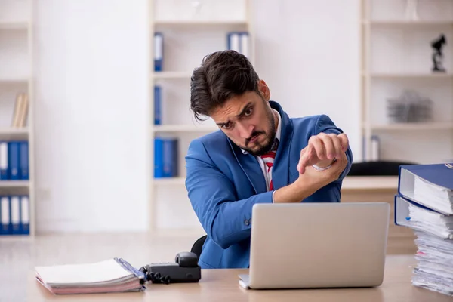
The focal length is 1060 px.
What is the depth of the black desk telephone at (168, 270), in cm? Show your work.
Edges: (139, 269), (200, 266)
Actual size across the view ≈ 20.1 cm
Apparent size = √((200 - 139)² + (269 - 266)²) = 61 px
Depth = focal length × actual size / apparent size = 1060 × 20.1 / 61 = 349.3 cm
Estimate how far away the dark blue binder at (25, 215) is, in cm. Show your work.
Edges: (24, 195), (25, 234)
Actual size across the view ≈ 31.1 cm
Apparent size = √((25 - 24)² + (234 - 195)²) = 39 px
Depth = focal length × actual size / apparent size = 1060 × 31.1 / 39 = 845.3 cm
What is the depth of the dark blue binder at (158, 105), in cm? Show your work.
Edges: (157, 85), (157, 125)
Actual size across the view ≈ 32.5 cm
Apparent size = 125 - 85 = 40 px
Depth = focal length × actual size / apparent size = 1060 × 32.5 / 40 = 861.2 cm
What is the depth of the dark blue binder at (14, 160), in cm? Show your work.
Edges: (13, 141), (14, 179)
Actual size across the view ≈ 31.2 cm
Apparent size = √((14 - 13)² + (179 - 141)²) = 38 px
Depth = focal length × actual size / apparent size = 1060 × 31.2 / 38 = 870.3 cm
